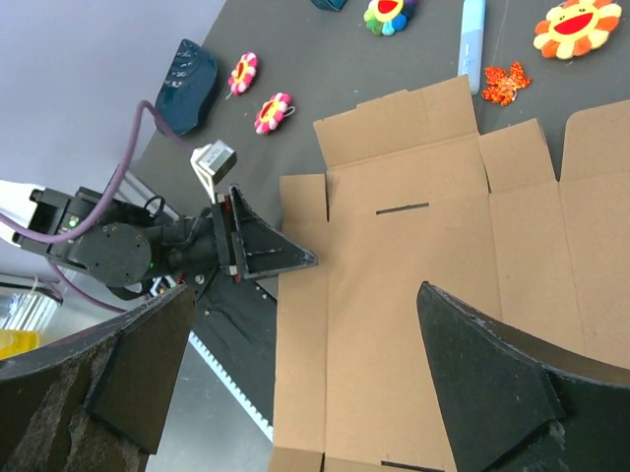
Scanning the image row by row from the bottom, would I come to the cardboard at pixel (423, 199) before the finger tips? no
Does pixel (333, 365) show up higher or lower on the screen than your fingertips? lower
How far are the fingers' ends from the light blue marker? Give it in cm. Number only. 42.5
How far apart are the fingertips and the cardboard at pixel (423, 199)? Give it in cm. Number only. 29.9
